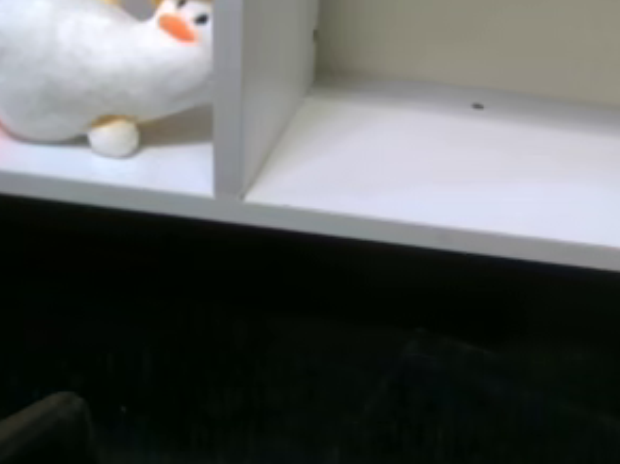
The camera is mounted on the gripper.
The vector from the surface at 529,162 to the surface at 354,333 has a length of 13.6 cm.
The vector from the surface at 137,98 to the surface at 341,194 has a length of 10.6 cm.
Out of the surface at 341,194 and the surface at 354,333, closest to the camera is the surface at 341,194.
